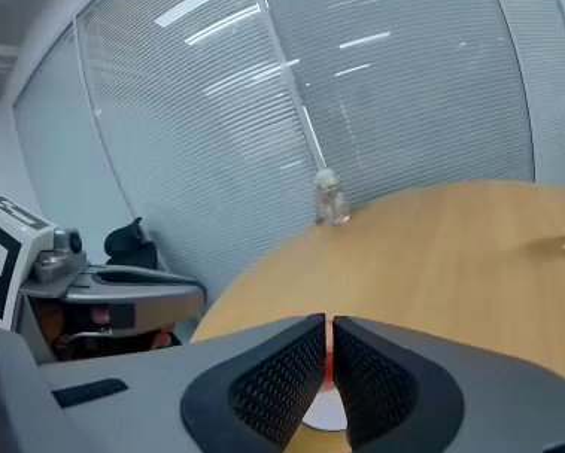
true distance the spot at pixel (x=149, y=91) to the spot at pixel (x=145, y=88) ... 0.03 meters
estimated depth of the spot at pixel (x=145, y=88) ... 0.92 meters
the spot at pixel (x=309, y=99) ↔ the spot at pixel (x=525, y=167) distance ... 1.10 meters
the spot at pixel (x=285, y=225) depth value ... 1.05 meters
distance the spot at pixel (x=285, y=225) to the spot at pixel (x=510, y=66) ... 1.31 meters
farther of the spot at pixel (x=149, y=91) and the spot at pixel (x=450, y=99) ... The spot at pixel (x=149, y=91)
sensor-to-spot at pixel (x=510, y=66) distance ... 0.52 meters
